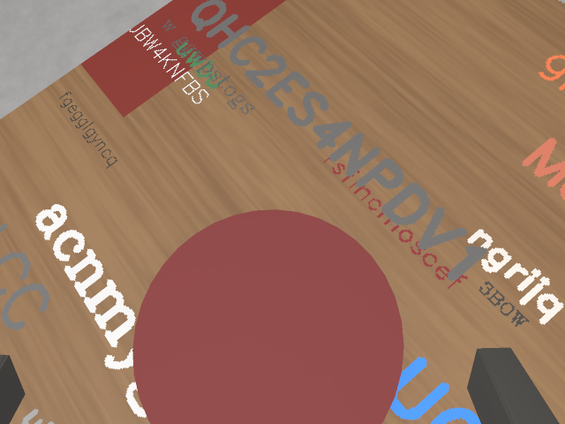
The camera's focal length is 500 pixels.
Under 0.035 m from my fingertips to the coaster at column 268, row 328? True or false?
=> False.
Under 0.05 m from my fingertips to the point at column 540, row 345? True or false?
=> False.
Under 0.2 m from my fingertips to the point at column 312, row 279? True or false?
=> True.
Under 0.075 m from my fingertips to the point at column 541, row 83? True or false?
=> False.
